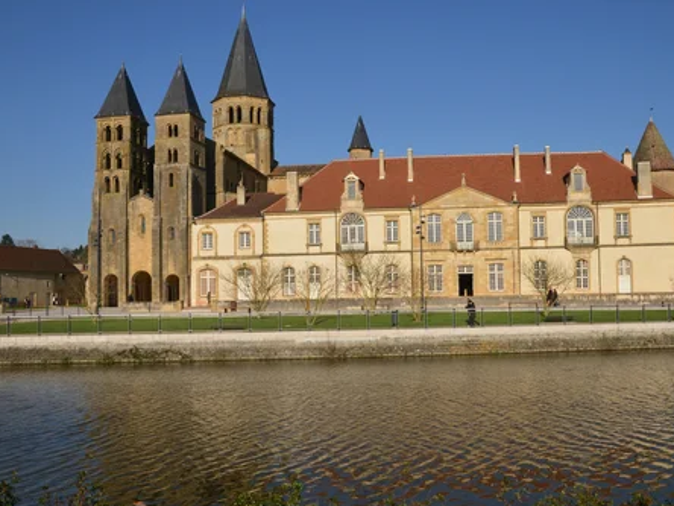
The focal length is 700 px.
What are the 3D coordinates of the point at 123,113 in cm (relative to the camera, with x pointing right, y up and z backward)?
(-2003, 1312, -6662)

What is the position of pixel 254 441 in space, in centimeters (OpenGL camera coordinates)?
(-181, -413, -1538)

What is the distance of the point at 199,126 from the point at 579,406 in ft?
180

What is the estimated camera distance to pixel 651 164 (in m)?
51.0

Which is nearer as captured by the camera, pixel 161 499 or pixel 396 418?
pixel 161 499

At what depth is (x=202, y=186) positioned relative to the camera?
64922 millimetres

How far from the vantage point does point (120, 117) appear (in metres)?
66.6

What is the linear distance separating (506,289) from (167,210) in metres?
30.8

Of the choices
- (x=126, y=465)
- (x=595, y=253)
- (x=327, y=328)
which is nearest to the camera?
(x=126, y=465)

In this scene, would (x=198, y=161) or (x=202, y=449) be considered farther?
(x=198, y=161)

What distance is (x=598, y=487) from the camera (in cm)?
1124

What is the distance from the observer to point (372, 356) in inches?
1166

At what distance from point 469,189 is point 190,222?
25.4m

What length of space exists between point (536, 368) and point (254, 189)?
52979 mm

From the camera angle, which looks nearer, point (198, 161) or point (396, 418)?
point (396, 418)

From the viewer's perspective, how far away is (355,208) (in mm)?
52399

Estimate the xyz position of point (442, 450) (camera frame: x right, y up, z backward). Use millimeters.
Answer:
(2099, -3925, -13818)

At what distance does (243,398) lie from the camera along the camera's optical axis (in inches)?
823

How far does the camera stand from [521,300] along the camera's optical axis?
47.9 metres

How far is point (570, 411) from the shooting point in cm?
1727

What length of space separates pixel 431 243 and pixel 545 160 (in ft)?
36.5

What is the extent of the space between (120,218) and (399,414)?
52.3 metres

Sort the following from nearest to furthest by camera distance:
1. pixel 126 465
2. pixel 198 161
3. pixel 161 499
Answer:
pixel 161 499, pixel 126 465, pixel 198 161
